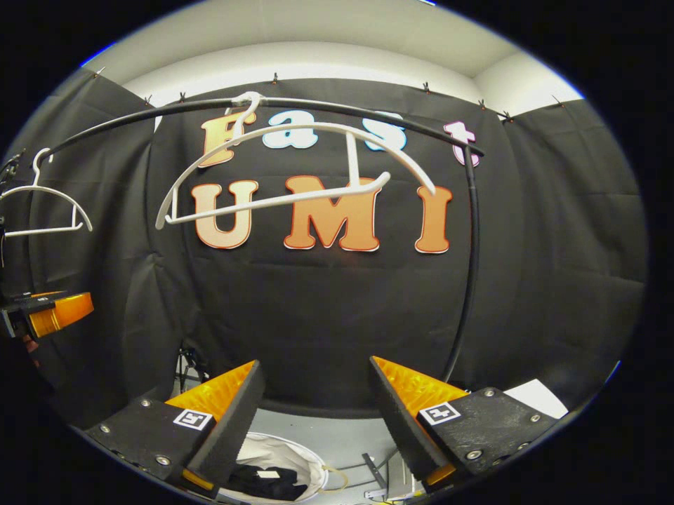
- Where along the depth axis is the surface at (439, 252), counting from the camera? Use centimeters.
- 88.4 cm
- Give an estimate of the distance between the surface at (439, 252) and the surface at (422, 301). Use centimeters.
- 24.2 cm
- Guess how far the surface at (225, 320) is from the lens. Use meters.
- 0.885 m
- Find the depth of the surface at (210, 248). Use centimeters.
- 86.6 cm
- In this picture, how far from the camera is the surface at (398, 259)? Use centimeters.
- 87.2 cm
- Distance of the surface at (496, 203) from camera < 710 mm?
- No
